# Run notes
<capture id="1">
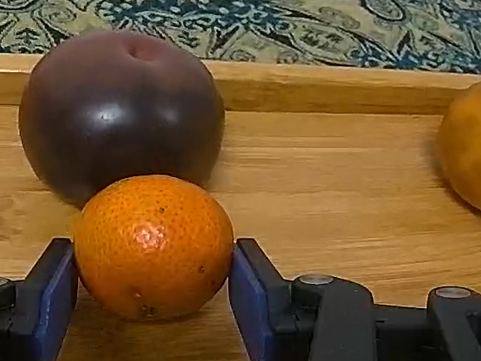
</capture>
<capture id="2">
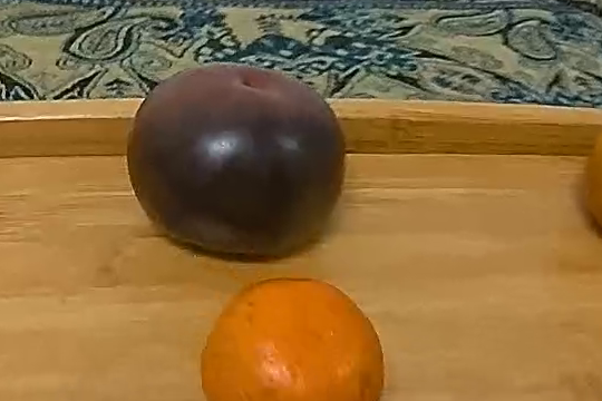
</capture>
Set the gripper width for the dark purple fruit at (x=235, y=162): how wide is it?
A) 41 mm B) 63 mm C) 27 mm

B

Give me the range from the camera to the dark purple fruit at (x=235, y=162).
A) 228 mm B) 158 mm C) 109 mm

A

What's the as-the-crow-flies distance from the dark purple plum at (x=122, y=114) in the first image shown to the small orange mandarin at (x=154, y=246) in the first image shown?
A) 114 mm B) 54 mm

B

